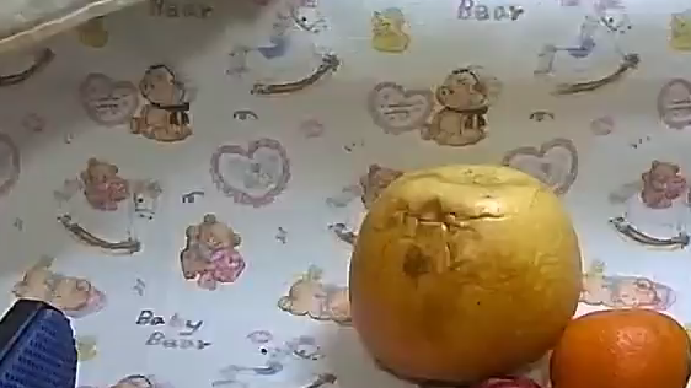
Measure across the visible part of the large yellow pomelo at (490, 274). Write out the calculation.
True span ≈ 8.3 cm
Edge pixels: (349, 274), (580, 274)
Span in the image = 580 − 349 = 231 px
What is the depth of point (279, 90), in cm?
32.6
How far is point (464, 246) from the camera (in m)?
0.247
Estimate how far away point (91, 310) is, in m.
0.319
